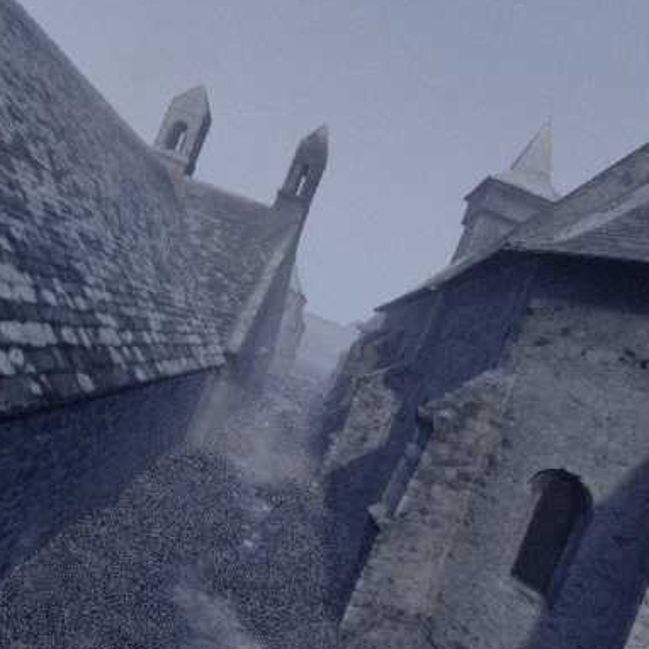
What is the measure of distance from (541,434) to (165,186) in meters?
16.7

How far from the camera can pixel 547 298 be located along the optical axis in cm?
952

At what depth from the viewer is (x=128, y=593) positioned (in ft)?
24.4

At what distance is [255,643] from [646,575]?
5.16 m

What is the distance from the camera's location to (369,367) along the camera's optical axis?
20.0 m

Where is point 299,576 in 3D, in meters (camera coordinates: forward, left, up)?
(10.08, 0.50, -4.66)

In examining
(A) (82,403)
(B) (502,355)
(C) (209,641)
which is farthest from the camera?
(B) (502,355)

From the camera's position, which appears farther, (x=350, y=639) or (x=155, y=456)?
(x=155, y=456)

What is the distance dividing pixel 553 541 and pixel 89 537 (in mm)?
7092

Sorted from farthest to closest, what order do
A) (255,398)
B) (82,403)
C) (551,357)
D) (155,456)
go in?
(255,398)
(155,456)
(551,357)
(82,403)

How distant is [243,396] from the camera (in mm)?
23703

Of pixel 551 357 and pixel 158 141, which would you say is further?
pixel 158 141

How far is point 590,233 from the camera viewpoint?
31.2 ft

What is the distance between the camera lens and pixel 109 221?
1082 centimetres

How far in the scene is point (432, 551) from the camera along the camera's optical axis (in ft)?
30.1

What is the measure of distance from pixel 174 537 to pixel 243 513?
12.3 feet

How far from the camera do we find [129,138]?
59.3 ft

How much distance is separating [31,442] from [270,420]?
20557 millimetres

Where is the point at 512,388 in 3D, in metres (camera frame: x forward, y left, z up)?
(9.48, -3.12, -1.07)

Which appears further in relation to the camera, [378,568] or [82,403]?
[378,568]

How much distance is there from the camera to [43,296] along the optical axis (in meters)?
6.50

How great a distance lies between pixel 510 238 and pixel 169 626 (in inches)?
517

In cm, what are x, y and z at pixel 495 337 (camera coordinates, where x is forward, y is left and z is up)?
(1057, -317, -24)
